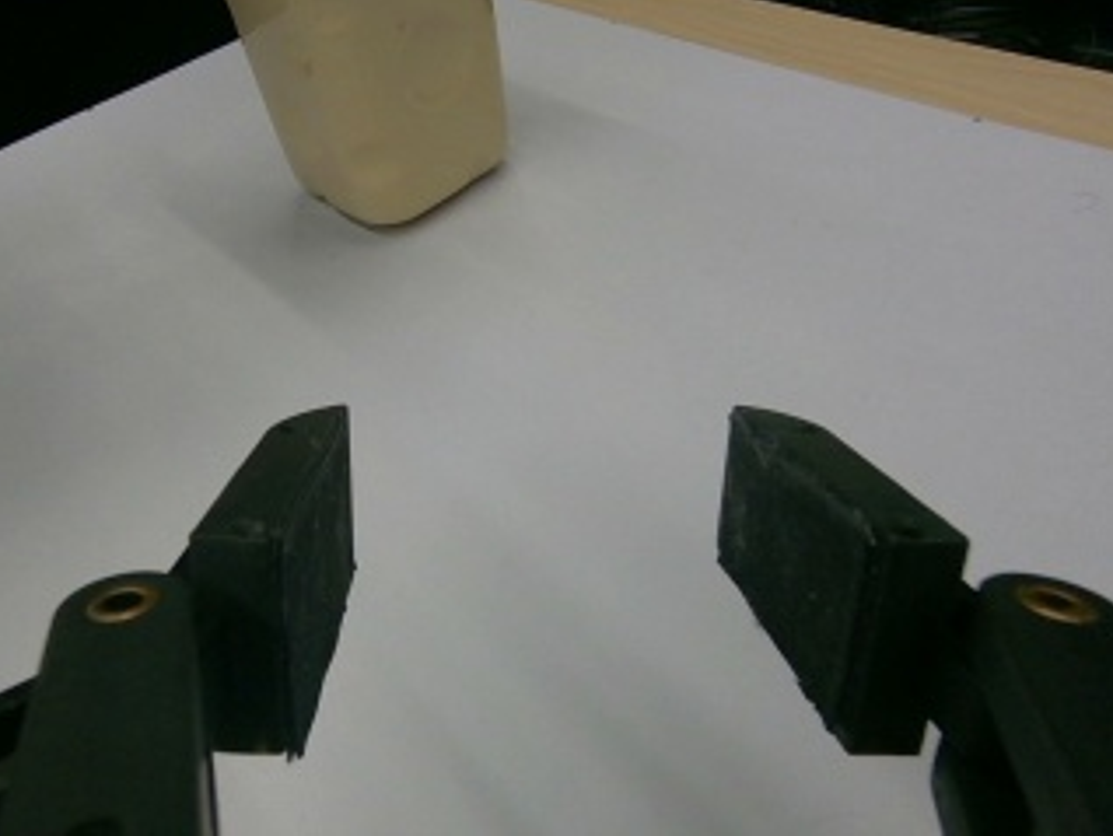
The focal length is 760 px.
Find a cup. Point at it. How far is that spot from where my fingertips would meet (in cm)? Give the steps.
Where the fingertips would meet: pixel (534, 474), depth ≈ 11.2 cm
Cup: pixel (379, 89), depth ≈ 27.1 cm
Ahead = object depth − fingertip depth = 27.1 − 11.2 = 15.9 cm
Right of the fingertips ≈ -4.2 cm
Down from the fingertips ≈ -12.6 cm
Straight-line distance = √(ahead² + right² + down²) = √(15.9² + (-4.2)² + (-12.6)²) = 20.7 cm
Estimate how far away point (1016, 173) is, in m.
0.278
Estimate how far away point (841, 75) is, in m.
0.376
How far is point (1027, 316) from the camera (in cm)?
23.3
